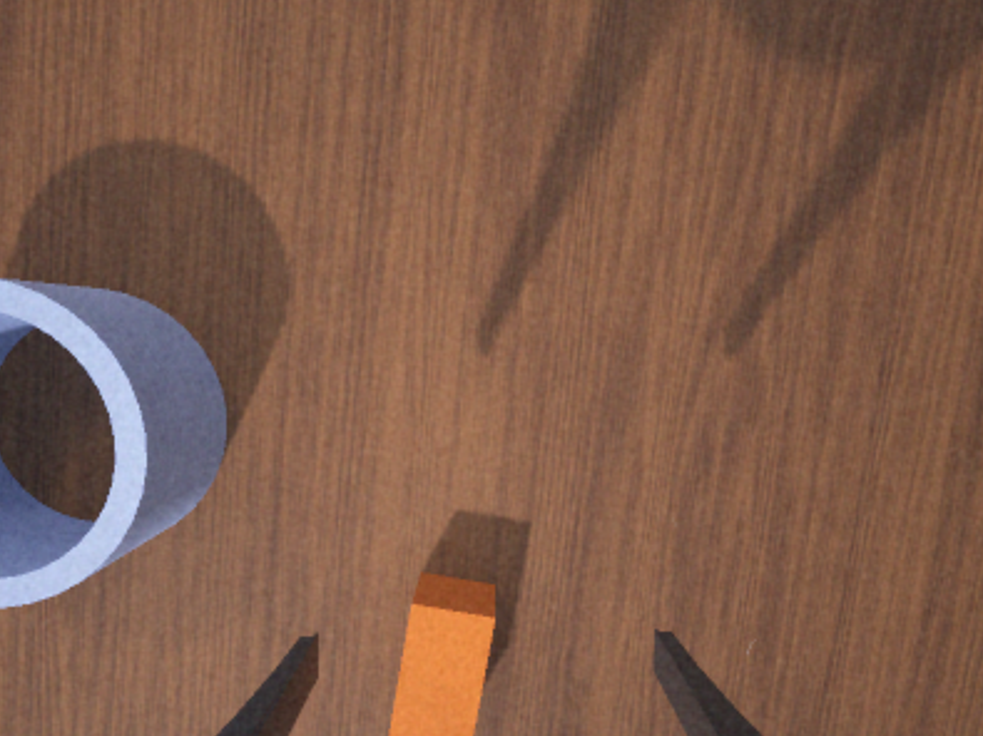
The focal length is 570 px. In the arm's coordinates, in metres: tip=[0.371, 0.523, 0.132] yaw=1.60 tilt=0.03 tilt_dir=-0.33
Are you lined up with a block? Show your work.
Block: pixel (444, 662)
Going straight down, the gripper lands at: (489, 542)
Gap right in the image ≈ -0.015 m
Gap up in the image ≈ -0.033 m
Image right, in the arm's axes = (cos(yaw), sin(yaw)) = (cos(1.60), sin(1.60)) = (-0.029, 1.000)
Image up, in the arm's axes = (-sin(yaw), cos(yaw)) = (-1.000, -0.029)
Move = gap right × image right + gap up × image up = -0.015 × (-0.029, 1.000) + (-0.033) × (-1.000, -0.029) = (0.033, -0.014) m
Target = tip + move = (0.371, 0.523) + (0.033, -0.014) = (0.404, 0.509) m
Distance to move = √(0.033² + (-0.014)²) = 0.036 m
Lined up (within 0.02 m)? 0.036 ≥ 0.02, so no
